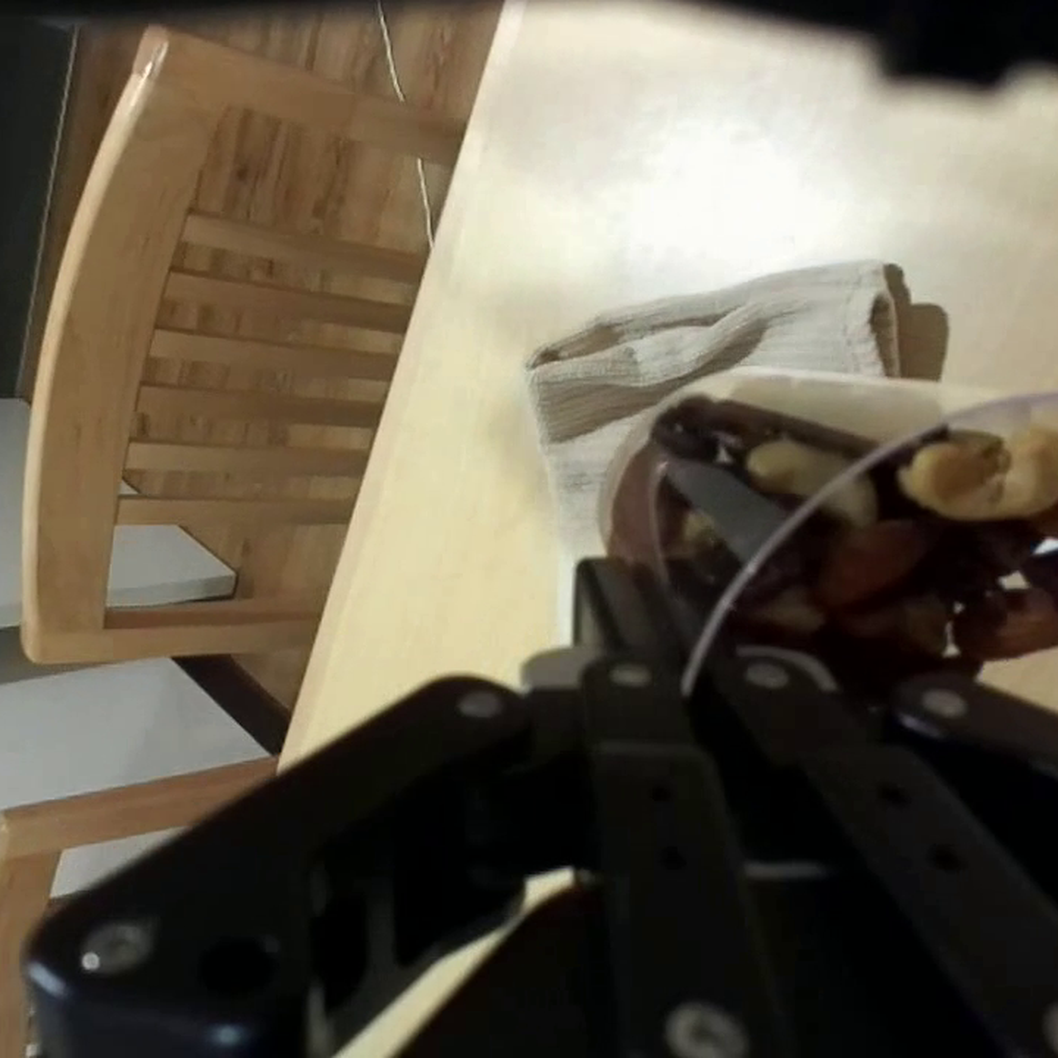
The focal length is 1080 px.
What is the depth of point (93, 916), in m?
0.09
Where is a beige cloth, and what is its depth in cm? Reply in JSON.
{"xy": [804, 321], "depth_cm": 47.6}
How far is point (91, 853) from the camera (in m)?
1.03
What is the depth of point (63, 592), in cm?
83.1
